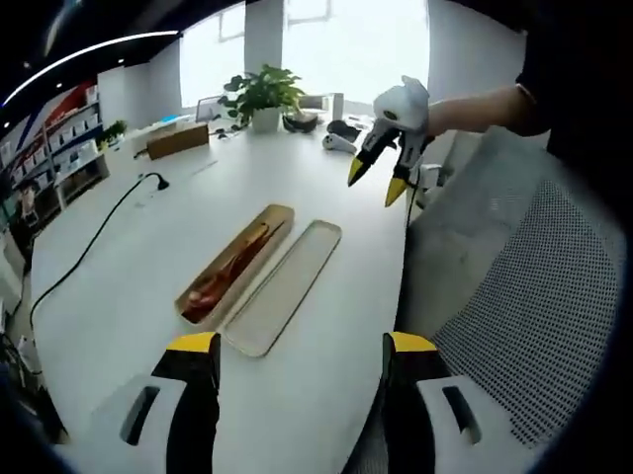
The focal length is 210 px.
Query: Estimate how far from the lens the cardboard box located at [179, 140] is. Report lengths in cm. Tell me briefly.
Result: The camera sees the cardboard box located at [179, 140] at a depth of 73.2 centimeters.
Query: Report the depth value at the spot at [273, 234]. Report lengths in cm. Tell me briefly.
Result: The spot at [273, 234] sits 31.0 centimeters from the camera.
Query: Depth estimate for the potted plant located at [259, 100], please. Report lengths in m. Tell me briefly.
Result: From the viewpoint of this photo, the potted plant located at [259, 100] is 0.805 meters away.
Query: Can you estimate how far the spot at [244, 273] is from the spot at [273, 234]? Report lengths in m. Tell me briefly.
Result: Straight-line distance, the spot at [273, 234] to the spot at [244, 273]: 0.081 meters.
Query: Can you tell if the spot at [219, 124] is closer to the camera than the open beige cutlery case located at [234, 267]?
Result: No
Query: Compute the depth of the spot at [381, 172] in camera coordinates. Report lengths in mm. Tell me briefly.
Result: The depth of the spot at [381, 172] is 564 millimeters.
